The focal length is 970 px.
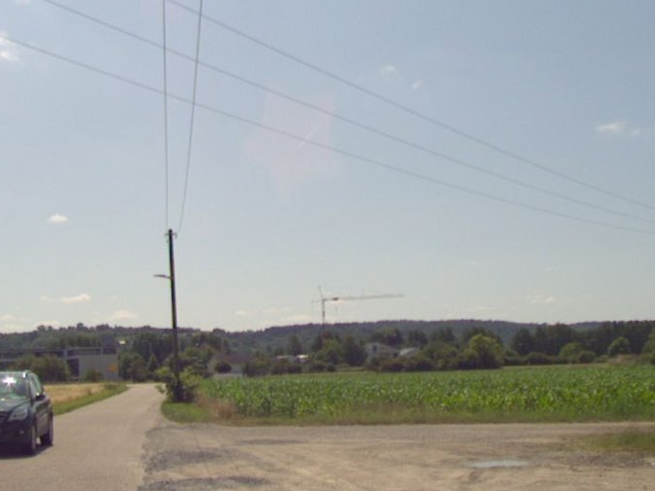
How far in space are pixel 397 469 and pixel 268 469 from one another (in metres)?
2.05

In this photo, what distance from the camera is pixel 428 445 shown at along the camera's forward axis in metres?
19.2

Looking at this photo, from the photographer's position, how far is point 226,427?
2720cm

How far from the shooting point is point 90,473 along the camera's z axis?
14947 mm

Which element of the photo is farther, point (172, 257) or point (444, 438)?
point (172, 257)

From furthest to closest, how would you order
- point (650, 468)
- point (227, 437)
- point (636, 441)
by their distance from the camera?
point (227, 437)
point (636, 441)
point (650, 468)

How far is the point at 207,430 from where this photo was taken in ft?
85.3

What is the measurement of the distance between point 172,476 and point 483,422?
12544 mm

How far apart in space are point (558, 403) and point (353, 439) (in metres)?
8.02

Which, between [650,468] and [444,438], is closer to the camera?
[650,468]

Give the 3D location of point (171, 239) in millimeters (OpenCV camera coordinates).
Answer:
(-7495, -296, 46412)

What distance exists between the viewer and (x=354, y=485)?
13.2 meters

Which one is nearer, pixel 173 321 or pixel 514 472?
pixel 514 472

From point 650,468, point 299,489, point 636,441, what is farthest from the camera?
point 636,441

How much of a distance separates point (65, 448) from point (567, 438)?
10.5 m

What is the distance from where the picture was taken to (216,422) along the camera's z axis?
28.7 meters

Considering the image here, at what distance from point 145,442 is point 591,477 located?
37.4 feet

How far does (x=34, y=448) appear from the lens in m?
19.0

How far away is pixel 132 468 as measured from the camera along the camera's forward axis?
16.1 meters

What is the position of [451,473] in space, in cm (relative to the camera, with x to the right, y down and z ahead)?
(184, 331, 1460)

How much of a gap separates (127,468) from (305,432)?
857cm

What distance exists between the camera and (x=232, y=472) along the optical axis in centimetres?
1480

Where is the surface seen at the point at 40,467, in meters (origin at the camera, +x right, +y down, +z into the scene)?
(-4.89, 3.65, 15.90)
